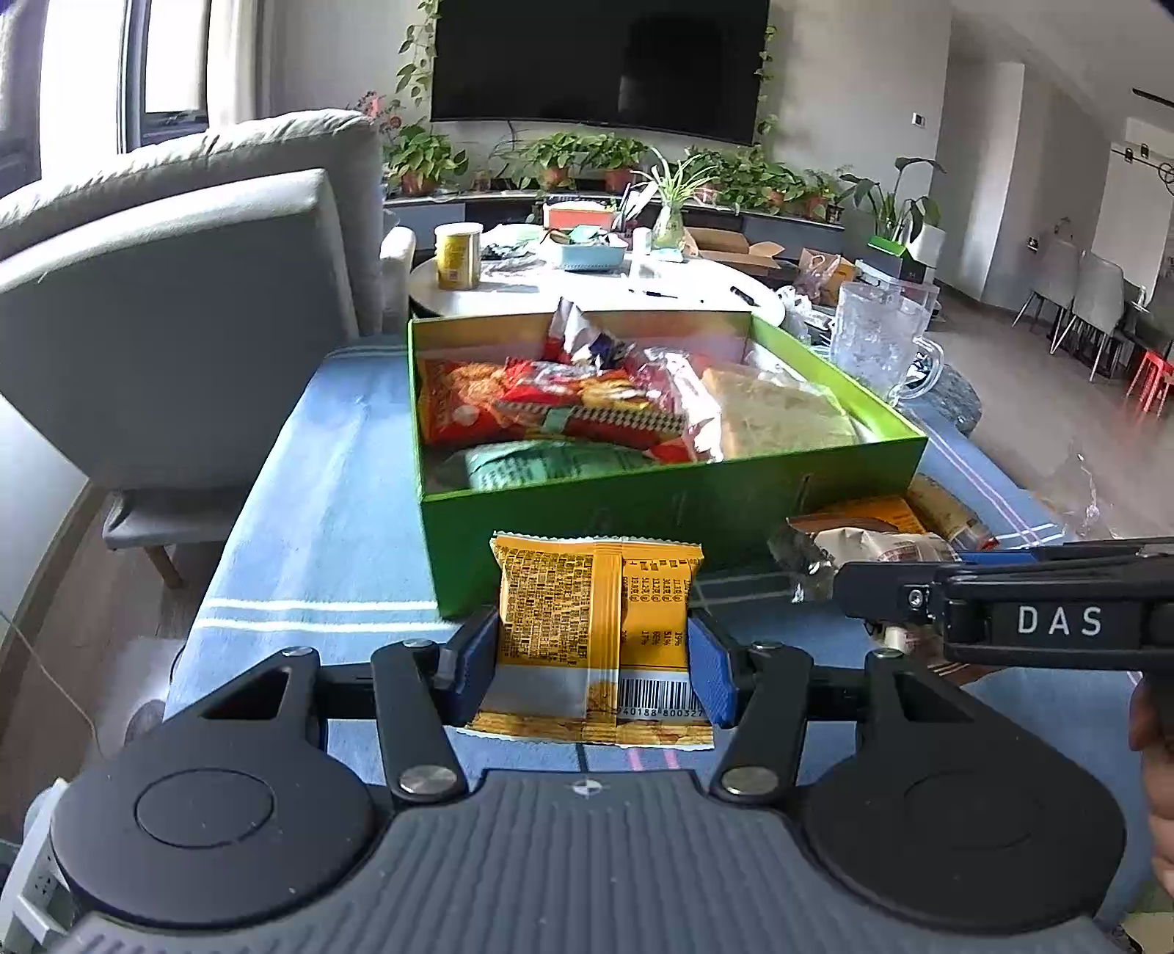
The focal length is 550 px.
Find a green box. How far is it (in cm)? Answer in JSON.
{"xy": [727, 508], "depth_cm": 25.5}
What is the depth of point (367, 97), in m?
1.715
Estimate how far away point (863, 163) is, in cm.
247.7
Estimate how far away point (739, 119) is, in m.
2.224
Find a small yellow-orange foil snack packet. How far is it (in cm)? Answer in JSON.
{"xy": [593, 657], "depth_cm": 13.1}
